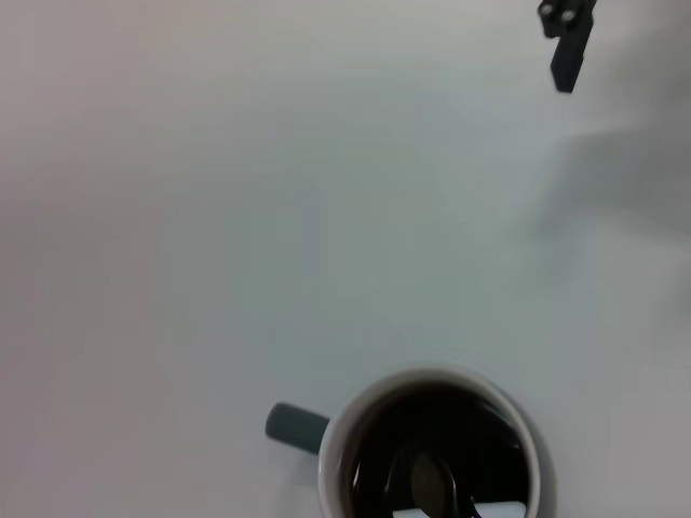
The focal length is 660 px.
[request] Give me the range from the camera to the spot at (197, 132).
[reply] Approximately 432 mm.
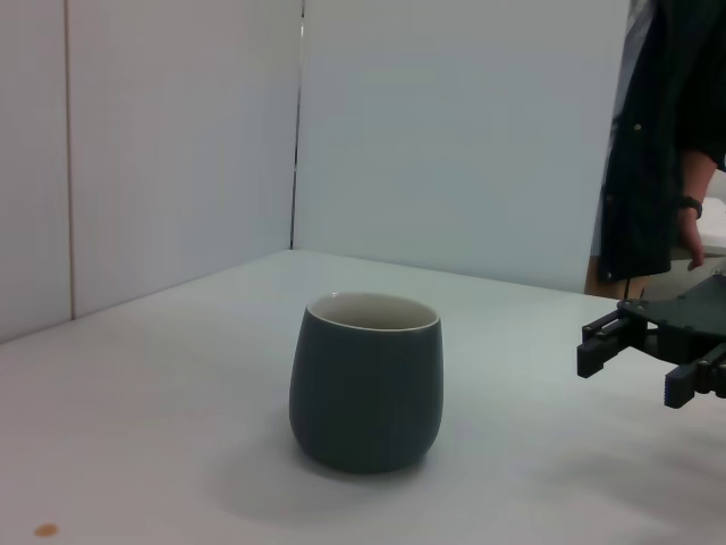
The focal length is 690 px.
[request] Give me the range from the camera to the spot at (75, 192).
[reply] Approximately 589 mm.
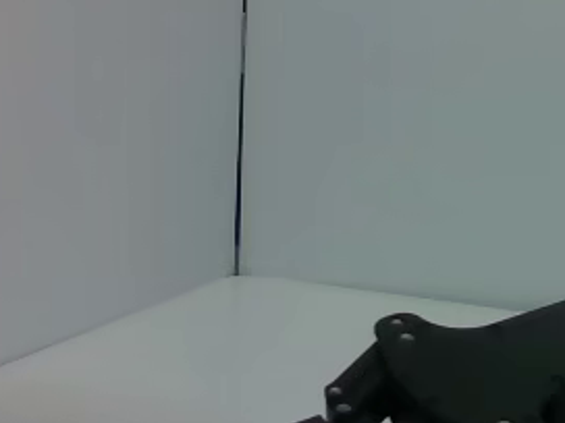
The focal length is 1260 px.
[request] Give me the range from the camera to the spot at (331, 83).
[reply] Approximately 947 mm.
